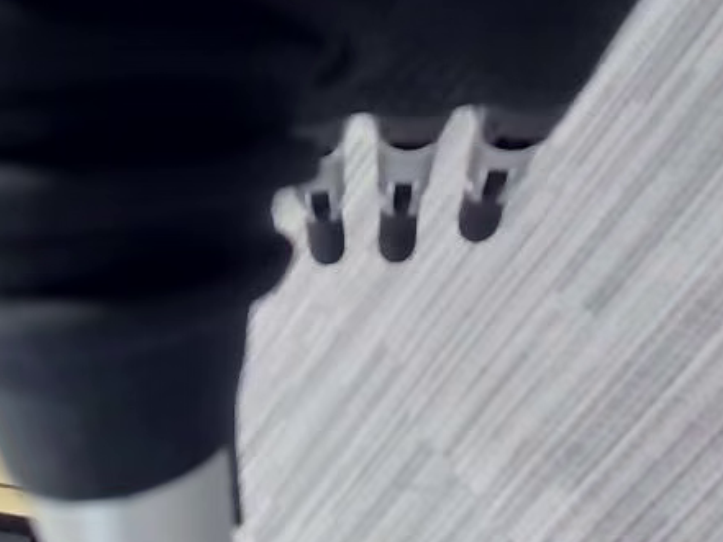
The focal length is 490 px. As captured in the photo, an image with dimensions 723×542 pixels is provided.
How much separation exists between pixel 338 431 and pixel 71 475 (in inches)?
33.22

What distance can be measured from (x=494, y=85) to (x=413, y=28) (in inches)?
0.79

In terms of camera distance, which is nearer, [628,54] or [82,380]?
[82,380]

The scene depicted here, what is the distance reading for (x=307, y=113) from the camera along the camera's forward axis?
0.227ft

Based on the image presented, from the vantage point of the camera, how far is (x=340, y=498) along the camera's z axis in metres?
0.79

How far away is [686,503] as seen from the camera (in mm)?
457

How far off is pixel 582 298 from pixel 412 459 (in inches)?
12.70

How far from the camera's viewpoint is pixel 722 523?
43.1 centimetres

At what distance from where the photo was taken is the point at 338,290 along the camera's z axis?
107.2cm

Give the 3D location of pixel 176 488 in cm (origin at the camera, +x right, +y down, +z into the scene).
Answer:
(-2.7, 3.2, 6.8)

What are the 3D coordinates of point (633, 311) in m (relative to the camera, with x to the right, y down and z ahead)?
(0.302, 0.048, 0.575)

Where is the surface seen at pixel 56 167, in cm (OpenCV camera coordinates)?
(-3.2, -1.1, 5.2)

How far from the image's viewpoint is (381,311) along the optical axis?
3.036 feet

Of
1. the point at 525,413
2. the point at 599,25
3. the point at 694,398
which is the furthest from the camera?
the point at 525,413

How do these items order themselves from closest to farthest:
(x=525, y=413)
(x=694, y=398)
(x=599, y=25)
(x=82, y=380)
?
(x=82, y=380)
(x=599, y=25)
(x=694, y=398)
(x=525, y=413)

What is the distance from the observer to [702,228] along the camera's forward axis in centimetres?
56.2

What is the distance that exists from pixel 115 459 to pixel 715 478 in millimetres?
546

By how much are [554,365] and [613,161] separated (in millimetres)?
279

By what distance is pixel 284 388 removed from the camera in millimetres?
1075

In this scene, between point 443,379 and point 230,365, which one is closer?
point 230,365

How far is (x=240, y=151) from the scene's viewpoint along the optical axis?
62 millimetres

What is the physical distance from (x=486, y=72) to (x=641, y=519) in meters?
0.54

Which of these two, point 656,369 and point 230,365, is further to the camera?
point 656,369
